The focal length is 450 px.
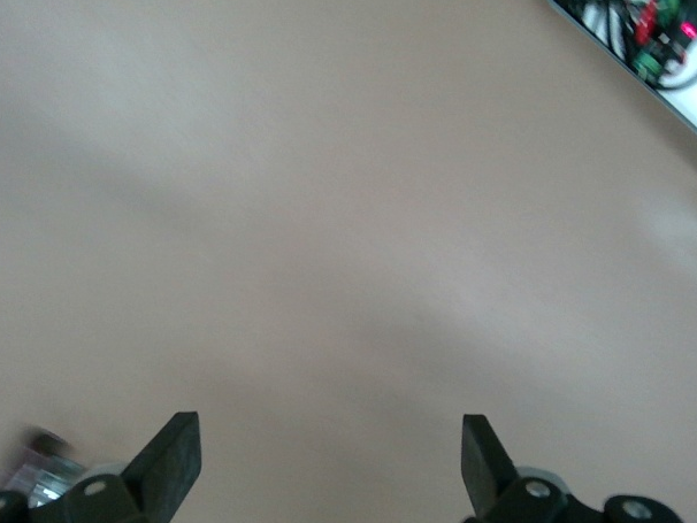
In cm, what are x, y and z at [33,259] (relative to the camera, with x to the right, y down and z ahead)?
(-26.6, -0.2, 38.1)

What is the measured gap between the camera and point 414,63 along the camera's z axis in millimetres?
398

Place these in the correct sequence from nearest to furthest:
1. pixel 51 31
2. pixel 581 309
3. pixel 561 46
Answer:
pixel 51 31 → pixel 561 46 → pixel 581 309

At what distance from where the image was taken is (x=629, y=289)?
0.454 m

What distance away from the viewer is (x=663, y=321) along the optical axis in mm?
464

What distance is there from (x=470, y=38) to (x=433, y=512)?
0.469 metres

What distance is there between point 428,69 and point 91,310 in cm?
36.7

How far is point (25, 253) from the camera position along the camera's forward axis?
380 mm

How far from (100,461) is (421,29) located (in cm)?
48.9

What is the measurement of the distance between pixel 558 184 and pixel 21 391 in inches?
20.82

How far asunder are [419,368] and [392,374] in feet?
0.088

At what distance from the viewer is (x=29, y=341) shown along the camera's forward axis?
1.276 ft

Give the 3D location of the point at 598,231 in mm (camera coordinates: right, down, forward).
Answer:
(252, -30, 441)

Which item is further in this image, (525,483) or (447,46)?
(447,46)

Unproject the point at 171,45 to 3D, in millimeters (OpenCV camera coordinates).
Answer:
(-146, -178, 373)

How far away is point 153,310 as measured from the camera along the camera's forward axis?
39.8 centimetres

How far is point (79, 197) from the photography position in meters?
0.379

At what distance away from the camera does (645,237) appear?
0.449m

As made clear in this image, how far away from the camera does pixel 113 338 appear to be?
397 millimetres

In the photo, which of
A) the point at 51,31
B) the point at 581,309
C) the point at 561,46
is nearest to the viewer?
the point at 51,31

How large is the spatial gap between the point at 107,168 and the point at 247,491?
32.4cm

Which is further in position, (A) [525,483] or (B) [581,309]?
(B) [581,309]

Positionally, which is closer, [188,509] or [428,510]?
[188,509]
